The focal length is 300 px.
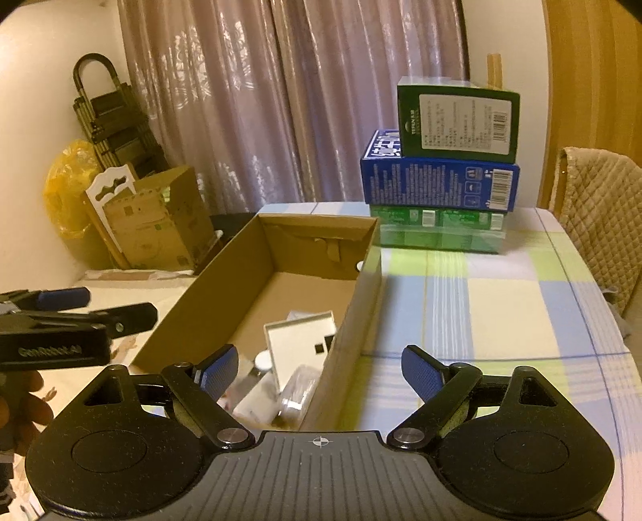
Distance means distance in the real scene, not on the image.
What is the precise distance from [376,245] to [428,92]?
0.834 ft

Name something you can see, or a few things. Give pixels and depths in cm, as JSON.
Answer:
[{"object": "checked worktop", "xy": [502, 305], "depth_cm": 42.3}]

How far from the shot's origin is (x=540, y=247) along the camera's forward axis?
20.06 inches

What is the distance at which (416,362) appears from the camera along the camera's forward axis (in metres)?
0.12

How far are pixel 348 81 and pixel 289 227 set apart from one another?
3.753ft

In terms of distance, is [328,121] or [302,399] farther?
[328,121]

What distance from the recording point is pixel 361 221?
17.23 inches

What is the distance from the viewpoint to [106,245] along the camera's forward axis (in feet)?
3.80

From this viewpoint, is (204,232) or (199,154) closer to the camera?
(204,232)

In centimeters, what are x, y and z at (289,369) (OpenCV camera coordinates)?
(-3.8, 11.2, 35.3)

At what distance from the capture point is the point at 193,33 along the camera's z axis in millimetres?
1092

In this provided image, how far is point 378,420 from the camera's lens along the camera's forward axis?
32.7 cm

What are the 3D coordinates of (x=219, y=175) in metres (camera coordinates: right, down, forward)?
(-0.616, -0.622, 1.687)

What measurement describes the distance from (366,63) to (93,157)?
139.8 centimetres

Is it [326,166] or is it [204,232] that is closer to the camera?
[204,232]

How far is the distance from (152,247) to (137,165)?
2.428ft

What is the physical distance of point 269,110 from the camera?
1.38 meters

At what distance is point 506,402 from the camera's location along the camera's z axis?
6.2cm
